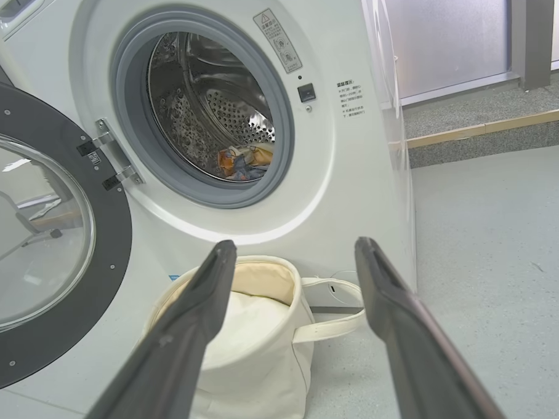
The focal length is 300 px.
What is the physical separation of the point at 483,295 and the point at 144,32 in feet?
2.566

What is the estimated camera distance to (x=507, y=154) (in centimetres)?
98.0

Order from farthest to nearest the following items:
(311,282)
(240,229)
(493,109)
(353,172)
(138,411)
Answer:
(493,109) > (240,229) > (311,282) > (353,172) > (138,411)

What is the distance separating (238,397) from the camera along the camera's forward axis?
491 millimetres

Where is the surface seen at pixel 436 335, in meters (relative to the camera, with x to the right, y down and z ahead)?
(0.036, 0.029, 0.068)

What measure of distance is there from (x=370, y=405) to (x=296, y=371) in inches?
5.96

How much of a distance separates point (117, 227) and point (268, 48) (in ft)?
1.427

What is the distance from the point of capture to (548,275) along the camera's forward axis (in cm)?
58.3

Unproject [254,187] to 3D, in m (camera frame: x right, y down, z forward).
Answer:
(-0.047, -0.041, 0.576)

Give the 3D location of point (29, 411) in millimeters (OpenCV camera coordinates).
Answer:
(-646, 522, 790)

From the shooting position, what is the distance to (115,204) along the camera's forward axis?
60.1 cm

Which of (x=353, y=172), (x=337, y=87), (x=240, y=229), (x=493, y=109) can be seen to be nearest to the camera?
(x=337, y=87)

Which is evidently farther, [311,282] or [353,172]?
[311,282]

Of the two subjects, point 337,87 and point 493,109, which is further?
point 493,109

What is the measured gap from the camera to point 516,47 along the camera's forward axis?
1.022m

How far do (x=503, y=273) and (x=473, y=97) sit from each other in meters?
0.838

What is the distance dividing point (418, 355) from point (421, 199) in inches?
38.50

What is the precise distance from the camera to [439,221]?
83.3cm

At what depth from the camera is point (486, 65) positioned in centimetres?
112.1

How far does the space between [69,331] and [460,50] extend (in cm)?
146.0

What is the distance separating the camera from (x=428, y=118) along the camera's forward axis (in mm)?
1145

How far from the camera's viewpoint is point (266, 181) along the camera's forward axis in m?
0.556

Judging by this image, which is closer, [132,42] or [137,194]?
[132,42]
